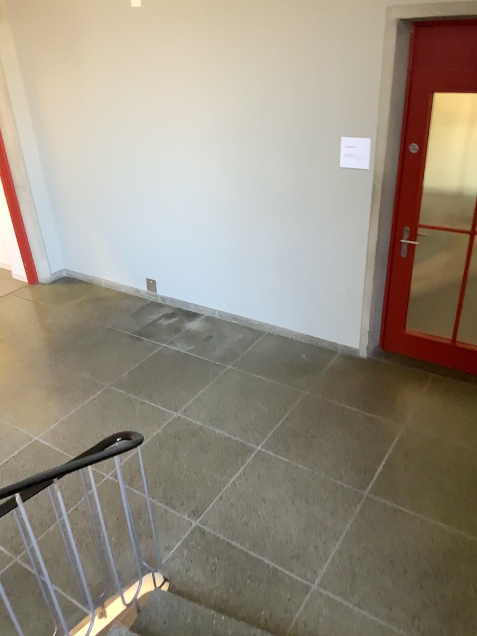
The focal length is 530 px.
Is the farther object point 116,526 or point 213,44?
point 213,44

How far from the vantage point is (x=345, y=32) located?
3338 millimetres

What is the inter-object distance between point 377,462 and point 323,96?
95.2 inches

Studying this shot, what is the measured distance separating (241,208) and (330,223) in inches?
31.4

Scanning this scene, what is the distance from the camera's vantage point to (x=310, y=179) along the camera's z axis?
12.7ft

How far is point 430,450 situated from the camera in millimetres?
3318

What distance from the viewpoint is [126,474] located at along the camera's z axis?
3168 millimetres

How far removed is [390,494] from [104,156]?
12.5 feet

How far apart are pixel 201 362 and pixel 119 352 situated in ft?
2.45

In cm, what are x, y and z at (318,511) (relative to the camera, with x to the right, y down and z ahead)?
(45, 112, 295)

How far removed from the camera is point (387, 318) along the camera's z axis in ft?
13.7

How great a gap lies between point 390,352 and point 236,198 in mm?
1773

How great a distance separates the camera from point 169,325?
4.89 metres

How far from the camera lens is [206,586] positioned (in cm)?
260

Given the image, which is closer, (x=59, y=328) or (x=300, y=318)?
(x=300, y=318)

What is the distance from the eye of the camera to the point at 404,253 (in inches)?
155

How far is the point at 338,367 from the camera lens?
4180 mm

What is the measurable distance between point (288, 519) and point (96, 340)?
2.53 metres

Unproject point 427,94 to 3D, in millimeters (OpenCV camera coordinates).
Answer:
(1208, -1378, 3354)

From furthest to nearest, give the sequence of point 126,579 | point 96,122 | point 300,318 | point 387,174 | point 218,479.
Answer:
1. point 96,122
2. point 300,318
3. point 387,174
4. point 218,479
5. point 126,579

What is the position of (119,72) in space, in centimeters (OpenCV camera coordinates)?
(-100, -202, 445)

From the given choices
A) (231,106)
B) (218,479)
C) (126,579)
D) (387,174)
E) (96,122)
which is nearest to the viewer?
(126,579)

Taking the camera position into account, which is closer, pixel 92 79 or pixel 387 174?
pixel 387 174
